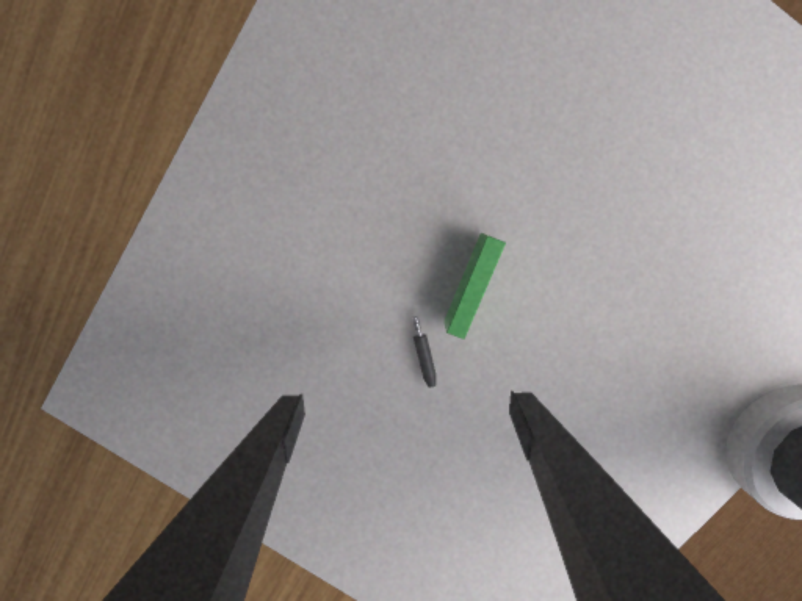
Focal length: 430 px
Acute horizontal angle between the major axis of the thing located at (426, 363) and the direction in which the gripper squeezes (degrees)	77
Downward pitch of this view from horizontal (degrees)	78
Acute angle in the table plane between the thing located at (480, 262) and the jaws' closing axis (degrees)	68
